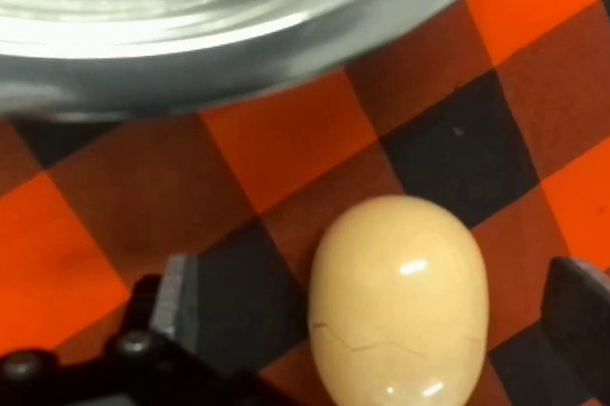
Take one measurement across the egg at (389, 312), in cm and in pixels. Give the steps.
True size ≈ 4.3 cm
Edge pixels: (308, 312), (489, 312)
Size in the image = 489 - 308 = 181 px
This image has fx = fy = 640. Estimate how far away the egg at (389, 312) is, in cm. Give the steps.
Depth = focal length × true size / size in the image = 640 × 4.3 / 181 = 15.2 cm
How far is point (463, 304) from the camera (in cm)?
14.7
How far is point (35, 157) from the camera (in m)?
0.155
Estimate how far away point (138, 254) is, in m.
0.166
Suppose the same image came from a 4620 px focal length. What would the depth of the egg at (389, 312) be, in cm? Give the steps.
Depth = focal length × true size / size in the image = 4620 × 4.3 / 181 = 109.8 cm
